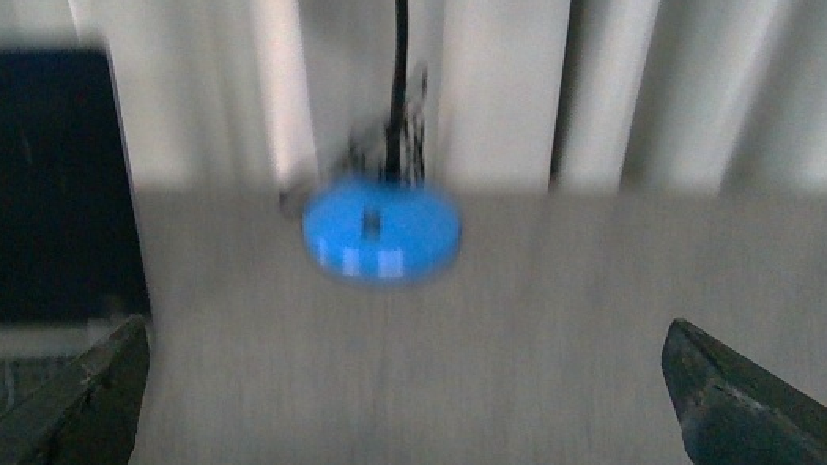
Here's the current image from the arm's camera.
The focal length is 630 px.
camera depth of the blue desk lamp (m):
0.518
